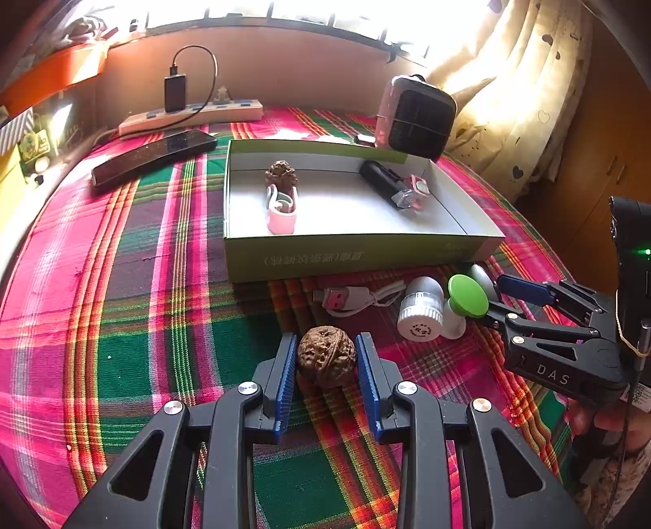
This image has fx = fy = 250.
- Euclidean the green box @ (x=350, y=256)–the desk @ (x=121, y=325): 6 inches
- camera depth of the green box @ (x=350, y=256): 6 inches
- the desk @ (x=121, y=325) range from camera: 4 inches
